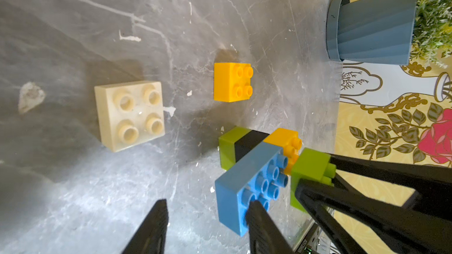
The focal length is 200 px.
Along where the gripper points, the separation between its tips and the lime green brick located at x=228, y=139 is 8.8 cm.
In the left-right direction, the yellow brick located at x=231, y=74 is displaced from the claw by 2.3 cm to the right.
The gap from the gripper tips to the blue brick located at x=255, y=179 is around 5.0 cm.
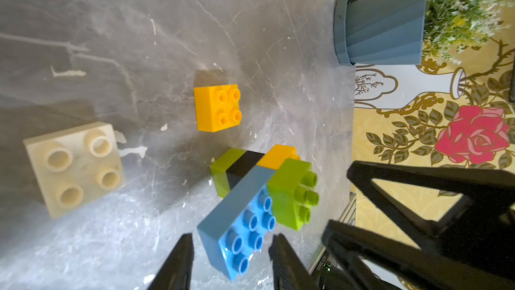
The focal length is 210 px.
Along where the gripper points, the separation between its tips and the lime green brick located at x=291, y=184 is 4.3 cm.
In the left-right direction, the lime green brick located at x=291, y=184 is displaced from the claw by 4.0 cm to the right.
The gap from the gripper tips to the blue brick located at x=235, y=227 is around 2.6 cm.
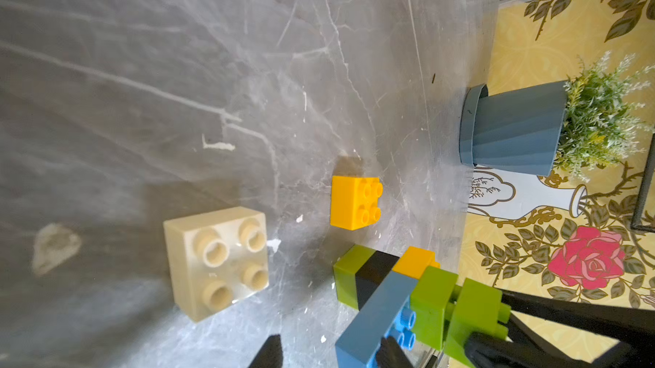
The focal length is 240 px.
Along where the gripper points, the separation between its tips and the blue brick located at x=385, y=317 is 3.3 cm.
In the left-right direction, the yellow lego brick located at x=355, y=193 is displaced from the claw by 1.8 cm to the right.
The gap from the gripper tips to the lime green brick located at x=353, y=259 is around 9.2 cm.
